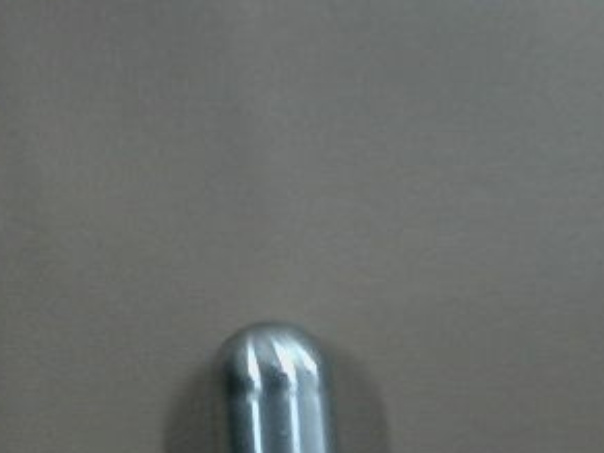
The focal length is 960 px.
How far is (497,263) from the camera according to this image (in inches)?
8.31

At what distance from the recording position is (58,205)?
8.04 inches

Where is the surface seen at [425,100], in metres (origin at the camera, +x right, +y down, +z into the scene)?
(0.027, -0.028, 0.209)

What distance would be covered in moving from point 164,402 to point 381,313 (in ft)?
0.165

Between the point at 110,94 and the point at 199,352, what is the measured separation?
0.192ft

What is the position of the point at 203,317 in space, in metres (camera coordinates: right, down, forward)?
(-0.021, 0.019, 0.207)

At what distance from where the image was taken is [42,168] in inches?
8.02

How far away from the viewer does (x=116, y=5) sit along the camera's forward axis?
204 mm

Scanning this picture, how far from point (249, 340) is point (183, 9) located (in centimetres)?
7.2

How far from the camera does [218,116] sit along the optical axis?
0.676ft

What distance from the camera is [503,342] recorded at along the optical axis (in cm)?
21.2

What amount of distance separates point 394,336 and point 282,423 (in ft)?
0.108

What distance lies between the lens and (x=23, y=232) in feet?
0.669

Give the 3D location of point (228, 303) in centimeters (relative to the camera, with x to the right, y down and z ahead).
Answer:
(-1.6, 1.6, 20.7)

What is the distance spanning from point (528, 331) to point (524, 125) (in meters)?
0.045

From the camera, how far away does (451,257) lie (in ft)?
0.690

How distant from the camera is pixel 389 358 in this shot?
210 millimetres
